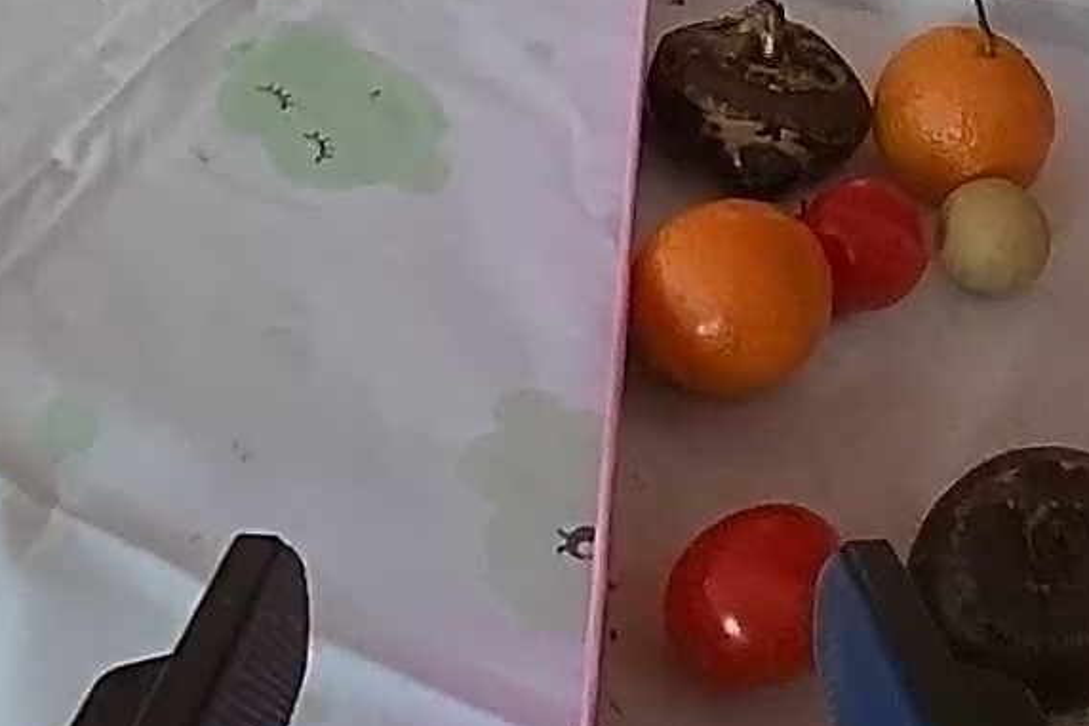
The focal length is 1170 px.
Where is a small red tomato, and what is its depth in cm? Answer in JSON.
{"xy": [867, 244], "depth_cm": 21.3}
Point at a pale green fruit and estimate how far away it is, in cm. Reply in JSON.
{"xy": [996, 235], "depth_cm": 22.0}
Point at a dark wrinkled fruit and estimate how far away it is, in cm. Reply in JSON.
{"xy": [758, 98], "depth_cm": 23.5}
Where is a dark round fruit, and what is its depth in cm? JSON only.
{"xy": [1044, 578], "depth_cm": 16.0}
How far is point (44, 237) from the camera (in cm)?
22.4
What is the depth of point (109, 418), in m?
0.194
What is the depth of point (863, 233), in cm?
21.3
